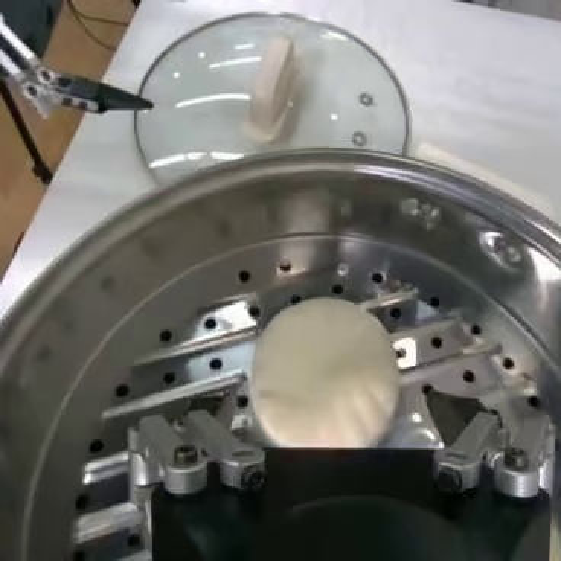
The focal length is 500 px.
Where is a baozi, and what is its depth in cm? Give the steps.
Position in the image: (325, 371)
Edge pixels: (250, 372), (400, 372)
Span in the image = 400 - 250 = 150 px
True span ~ 7.3 cm
Depth = focal length * true span / span in the image = 500 * 7.3 / 150 = 24.3 cm
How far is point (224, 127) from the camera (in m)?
0.505
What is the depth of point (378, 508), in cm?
13.2
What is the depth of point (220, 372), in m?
0.267
